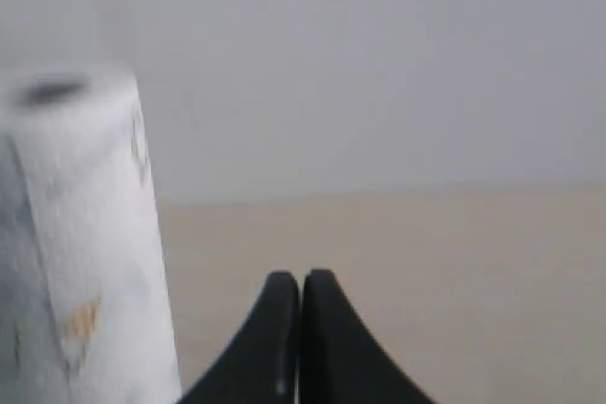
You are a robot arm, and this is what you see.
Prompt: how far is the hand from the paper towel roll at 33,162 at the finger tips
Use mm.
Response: approx 131mm

